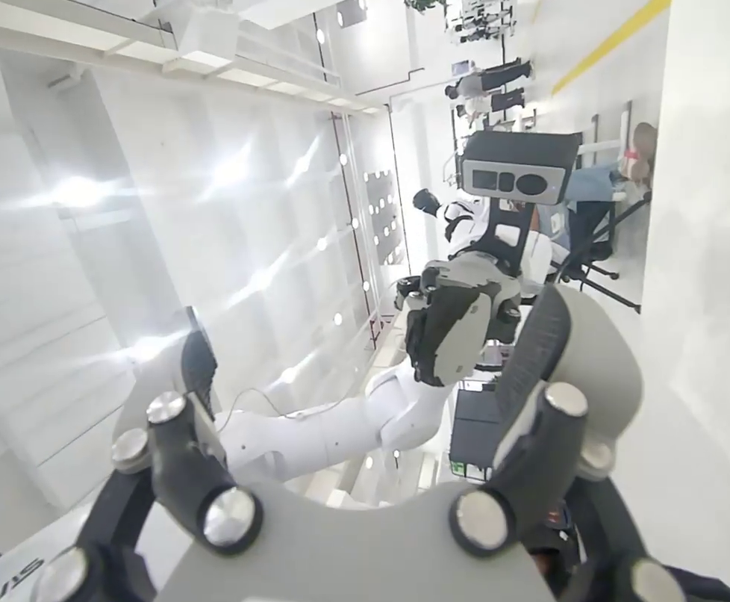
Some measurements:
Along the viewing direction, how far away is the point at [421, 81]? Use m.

Approximately 6.122 m

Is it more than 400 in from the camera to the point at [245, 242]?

No

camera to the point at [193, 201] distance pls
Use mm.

Approximately 4766 mm

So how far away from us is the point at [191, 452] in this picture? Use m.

Approximately 0.072 m

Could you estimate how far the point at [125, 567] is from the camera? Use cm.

Approximately 6.6 cm

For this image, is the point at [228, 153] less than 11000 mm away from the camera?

Yes

